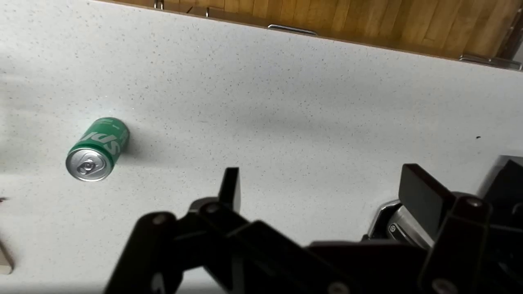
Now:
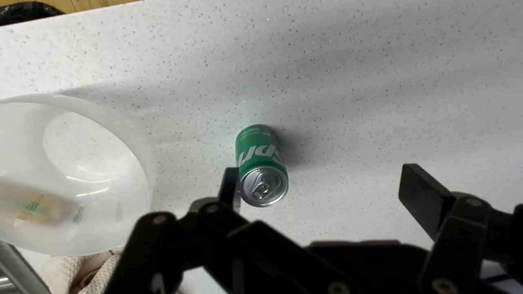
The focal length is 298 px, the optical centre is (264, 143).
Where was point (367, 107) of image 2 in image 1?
[210, 130]
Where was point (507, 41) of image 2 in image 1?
[316, 111]
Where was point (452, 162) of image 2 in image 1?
[273, 191]
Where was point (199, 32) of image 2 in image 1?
[75, 29]
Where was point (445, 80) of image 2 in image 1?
[271, 126]
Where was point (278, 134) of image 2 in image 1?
[131, 130]
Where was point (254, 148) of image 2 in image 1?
[94, 133]
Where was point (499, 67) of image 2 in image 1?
[310, 128]
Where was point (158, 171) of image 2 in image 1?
[11, 133]
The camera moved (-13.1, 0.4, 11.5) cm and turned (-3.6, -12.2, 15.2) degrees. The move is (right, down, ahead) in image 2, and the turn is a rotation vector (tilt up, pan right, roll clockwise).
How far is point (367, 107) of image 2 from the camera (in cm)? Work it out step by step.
Same point in image 1: (210, 130)
Lens distortion: small
Without the rotation = (210, 130) rotated by (3.6, 12.2, -15.2) degrees = (269, 118)
Parallax in x = 269 − 367 = -98 px
Pixels from centre = 269 − 264 = 5 px
Depth = (focal length × move right − pixels from centre × move ahead) ÷ parallax = (298 × (-13.1) − 5 × 11.5) ÷ (-98) = (-3903.8 − 57.5) ÷ (-98) = -3961.3 ÷ (-98) = 40.4 cm
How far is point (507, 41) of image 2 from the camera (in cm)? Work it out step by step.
Same point in image 1: (316, 111)
Lens distortion: small
Without the rotation = (316, 111) rotated by (3.6, 12.2, -15.2) degrees = (371, 67)
Parallax in x = 371 − 507 = -136 px
Pixels from centre = 371 − 264 = 107 px
Depth = (focal length × move right − pixels from centre × move ahead) ÷ parallax = (298 × (-13.1) − 107 × 11.5) ÷ (-136) = (-3903.8 − 1230.5) ÷ (-136) = -5134.3 ÷ (-136) = 37.8 cm
